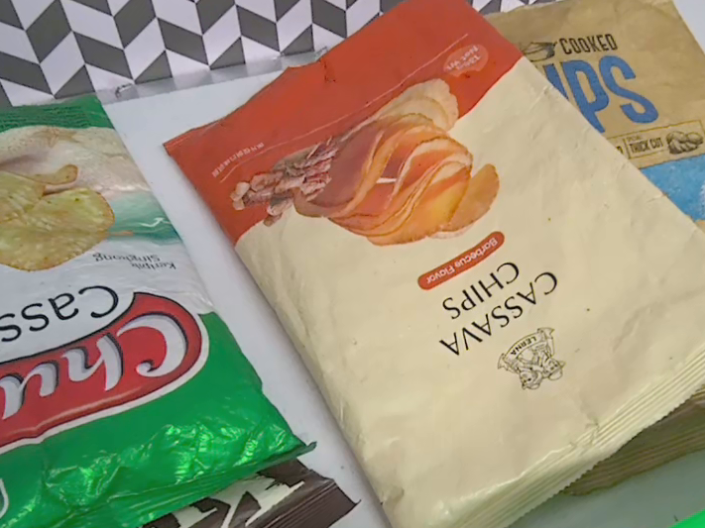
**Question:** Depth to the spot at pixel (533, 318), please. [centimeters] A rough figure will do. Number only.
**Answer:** 31

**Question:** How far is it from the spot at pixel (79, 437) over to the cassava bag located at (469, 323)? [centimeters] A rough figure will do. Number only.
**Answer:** 18

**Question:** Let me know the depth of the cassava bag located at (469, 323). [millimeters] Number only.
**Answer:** 320

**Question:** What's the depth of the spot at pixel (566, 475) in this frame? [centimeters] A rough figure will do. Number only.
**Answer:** 27

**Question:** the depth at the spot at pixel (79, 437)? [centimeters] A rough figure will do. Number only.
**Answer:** 27

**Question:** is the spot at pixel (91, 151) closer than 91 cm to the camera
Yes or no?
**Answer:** Yes

